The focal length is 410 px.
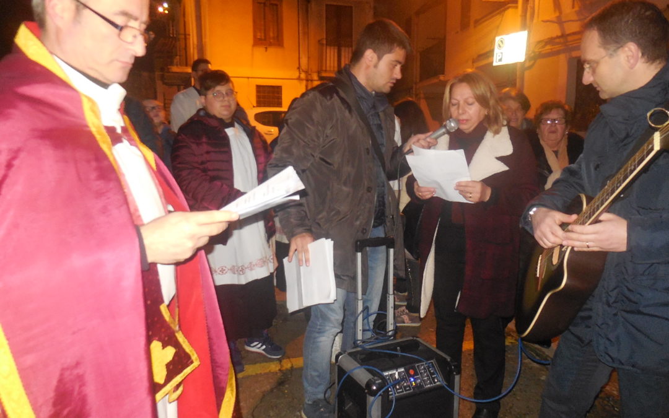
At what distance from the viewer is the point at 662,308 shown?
1473 millimetres

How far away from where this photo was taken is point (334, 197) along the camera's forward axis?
94.1 inches

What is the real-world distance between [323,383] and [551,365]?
1.27 m

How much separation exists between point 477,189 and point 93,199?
6.14ft

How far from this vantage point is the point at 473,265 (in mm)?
2414

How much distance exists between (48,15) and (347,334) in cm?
231

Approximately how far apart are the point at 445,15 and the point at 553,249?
15123mm

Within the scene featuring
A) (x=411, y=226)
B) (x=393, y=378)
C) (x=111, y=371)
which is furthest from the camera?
(x=411, y=226)

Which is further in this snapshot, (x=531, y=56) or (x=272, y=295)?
(x=531, y=56)

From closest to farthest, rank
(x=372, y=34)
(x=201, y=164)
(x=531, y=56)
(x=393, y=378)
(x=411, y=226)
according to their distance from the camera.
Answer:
(x=393, y=378), (x=372, y=34), (x=201, y=164), (x=411, y=226), (x=531, y=56)

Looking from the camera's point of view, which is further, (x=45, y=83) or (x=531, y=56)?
(x=531, y=56)

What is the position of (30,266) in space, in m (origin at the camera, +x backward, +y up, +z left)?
(-0.90, -0.13, 0.66)

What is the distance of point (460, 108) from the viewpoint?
256cm

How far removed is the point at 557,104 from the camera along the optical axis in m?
3.95

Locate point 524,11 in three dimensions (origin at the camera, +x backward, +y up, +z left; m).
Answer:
(-9.90, 4.71, -4.54)

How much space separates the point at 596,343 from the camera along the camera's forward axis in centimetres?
168

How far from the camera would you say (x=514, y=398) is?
2959mm

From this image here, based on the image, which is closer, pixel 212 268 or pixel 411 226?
pixel 212 268

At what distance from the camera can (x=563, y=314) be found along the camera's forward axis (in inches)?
70.9

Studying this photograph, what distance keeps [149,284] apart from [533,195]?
2152 mm

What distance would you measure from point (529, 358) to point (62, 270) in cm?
357

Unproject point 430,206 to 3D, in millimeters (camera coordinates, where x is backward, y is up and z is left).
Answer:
(-2672, 16, -620)

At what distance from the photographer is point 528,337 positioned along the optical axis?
1.94 metres
